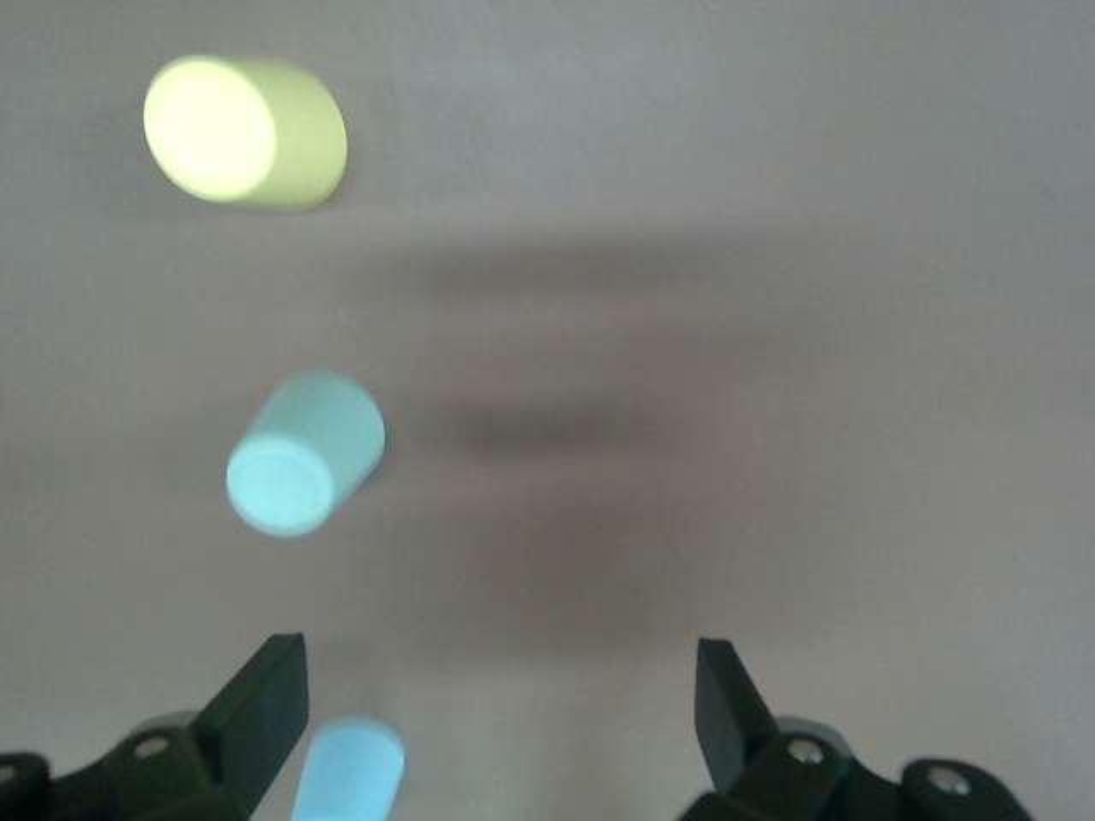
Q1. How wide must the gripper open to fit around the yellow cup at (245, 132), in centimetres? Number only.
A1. 6.3

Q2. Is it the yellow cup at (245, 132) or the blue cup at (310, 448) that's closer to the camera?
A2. yellow cup

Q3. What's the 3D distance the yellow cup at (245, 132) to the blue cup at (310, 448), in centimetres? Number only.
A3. 14.9

